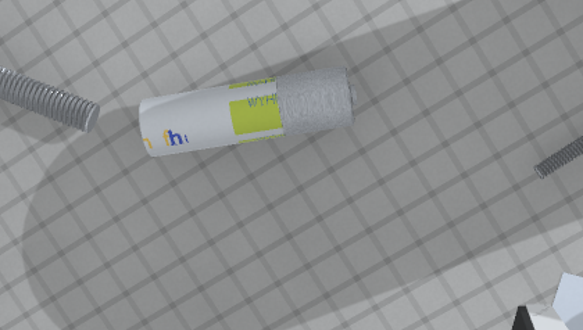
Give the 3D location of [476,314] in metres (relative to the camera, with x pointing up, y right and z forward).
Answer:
(-0.037, 0.046, 0.208)

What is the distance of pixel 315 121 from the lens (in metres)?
0.190

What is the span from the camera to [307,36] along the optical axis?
0.200 metres

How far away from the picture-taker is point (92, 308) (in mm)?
215

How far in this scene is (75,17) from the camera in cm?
20.3

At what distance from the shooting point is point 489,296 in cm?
20.7

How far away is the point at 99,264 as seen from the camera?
0.213 metres

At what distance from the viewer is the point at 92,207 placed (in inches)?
8.29

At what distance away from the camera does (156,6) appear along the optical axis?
0.202m

